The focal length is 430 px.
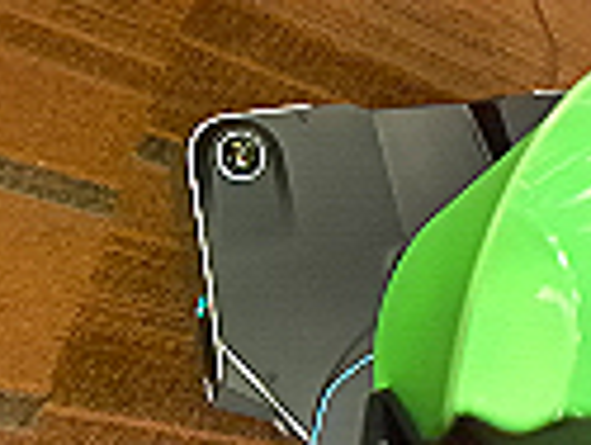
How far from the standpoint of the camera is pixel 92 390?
2.219 feet

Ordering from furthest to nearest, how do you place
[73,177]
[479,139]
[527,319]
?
1. [73,177]
2. [479,139]
3. [527,319]

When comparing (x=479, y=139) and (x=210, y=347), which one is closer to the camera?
(x=210, y=347)

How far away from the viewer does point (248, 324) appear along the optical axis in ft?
1.483

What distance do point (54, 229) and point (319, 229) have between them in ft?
1.482

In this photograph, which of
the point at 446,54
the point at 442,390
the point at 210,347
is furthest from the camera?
the point at 446,54

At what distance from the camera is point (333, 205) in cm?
49.5

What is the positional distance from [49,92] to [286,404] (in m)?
0.623

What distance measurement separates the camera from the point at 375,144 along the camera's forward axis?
0.525 metres

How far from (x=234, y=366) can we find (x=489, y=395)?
31.5cm

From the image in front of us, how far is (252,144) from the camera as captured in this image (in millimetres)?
490

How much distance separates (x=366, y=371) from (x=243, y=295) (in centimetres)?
15.7

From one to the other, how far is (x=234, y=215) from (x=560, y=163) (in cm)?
36.0

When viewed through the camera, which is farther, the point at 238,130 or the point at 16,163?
the point at 16,163

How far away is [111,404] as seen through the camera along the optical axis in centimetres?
67.9

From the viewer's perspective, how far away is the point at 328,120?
1.693 ft

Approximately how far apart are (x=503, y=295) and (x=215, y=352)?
0.332m

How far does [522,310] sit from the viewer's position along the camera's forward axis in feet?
0.560

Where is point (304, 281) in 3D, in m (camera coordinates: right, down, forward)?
(0.011, 0.065, 0.473)

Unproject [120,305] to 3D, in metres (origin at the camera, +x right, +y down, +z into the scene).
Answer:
(-0.275, 0.131, 0.699)

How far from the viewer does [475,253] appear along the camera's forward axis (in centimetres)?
10.3

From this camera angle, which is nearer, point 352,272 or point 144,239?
point 352,272

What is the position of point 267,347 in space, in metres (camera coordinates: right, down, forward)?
(-0.029, 0.130, 0.449)
